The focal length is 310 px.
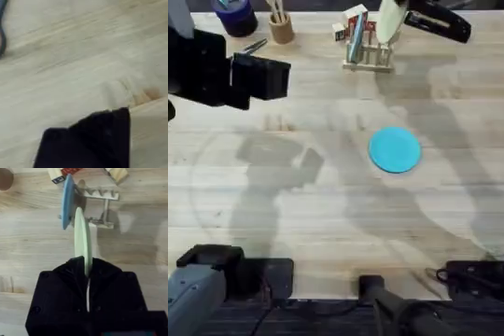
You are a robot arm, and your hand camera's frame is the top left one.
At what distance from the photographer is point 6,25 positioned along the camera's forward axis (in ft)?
1.583

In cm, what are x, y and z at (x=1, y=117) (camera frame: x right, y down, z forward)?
(-11.4, 4.8, 45.6)

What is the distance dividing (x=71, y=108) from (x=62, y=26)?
0.408 feet

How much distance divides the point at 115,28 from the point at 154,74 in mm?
91

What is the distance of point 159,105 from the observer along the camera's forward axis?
0.435 meters

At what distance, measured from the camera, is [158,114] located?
43.3 cm

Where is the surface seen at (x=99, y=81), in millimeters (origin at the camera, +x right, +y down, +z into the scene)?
(23, -3, 451)

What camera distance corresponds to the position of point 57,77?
0.459 m

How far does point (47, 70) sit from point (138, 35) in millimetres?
143

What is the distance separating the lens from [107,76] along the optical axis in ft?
1.480

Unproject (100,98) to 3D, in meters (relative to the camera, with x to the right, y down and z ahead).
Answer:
(0.024, 0.021, 0.446)

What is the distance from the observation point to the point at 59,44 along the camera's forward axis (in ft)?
1.536

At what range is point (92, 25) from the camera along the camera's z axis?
1.538 feet

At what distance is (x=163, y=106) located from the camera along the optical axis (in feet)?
1.424

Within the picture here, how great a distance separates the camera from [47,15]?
479mm

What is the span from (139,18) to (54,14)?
0.418 ft
